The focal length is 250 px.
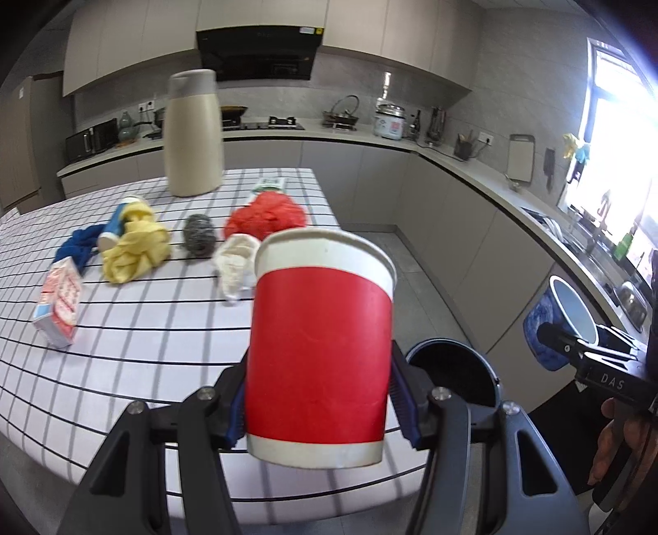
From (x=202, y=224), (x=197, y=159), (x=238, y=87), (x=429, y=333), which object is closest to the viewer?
(x=202, y=224)

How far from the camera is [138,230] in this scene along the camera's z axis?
0.772 ft

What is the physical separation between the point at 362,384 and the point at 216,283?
0.767 ft

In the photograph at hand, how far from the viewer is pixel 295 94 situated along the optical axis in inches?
64.28

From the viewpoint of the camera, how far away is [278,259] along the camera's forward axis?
0.09 meters

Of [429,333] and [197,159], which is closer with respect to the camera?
[197,159]

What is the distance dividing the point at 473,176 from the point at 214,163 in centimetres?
136.1

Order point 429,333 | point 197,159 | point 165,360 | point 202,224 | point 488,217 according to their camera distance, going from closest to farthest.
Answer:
point 165,360, point 202,224, point 197,159, point 488,217, point 429,333

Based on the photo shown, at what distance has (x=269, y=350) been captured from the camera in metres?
0.08

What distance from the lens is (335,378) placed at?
72 millimetres

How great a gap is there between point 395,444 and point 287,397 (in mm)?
141

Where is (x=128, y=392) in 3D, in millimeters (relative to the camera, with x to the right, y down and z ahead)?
(-167, 96, 153)

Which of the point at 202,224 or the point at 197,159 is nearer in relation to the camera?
the point at 202,224

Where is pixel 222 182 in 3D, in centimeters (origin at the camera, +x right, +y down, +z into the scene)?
(-21.9, -21.9, 49.8)

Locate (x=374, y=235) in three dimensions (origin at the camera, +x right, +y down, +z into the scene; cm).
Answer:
(44.4, -38.5, 204.8)

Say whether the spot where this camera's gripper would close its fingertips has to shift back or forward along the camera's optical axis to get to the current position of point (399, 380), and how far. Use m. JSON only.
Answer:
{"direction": "back", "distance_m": 0.046}

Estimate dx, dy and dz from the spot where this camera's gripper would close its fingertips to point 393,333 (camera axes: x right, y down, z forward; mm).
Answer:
(393, 249, 1176)

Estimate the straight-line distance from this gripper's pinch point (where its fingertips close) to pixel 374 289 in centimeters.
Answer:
5.6

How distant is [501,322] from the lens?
1036 millimetres

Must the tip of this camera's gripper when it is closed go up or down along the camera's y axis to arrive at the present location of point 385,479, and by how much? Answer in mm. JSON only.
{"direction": "down", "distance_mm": 107}

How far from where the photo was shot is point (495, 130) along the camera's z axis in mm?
1324

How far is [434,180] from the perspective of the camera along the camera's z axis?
1466 mm

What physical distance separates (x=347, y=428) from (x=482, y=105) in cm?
236.2

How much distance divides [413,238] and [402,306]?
2.076 ft

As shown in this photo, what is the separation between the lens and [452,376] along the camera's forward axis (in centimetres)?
50.9

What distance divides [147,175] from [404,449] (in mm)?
1963

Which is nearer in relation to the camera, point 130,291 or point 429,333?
point 130,291
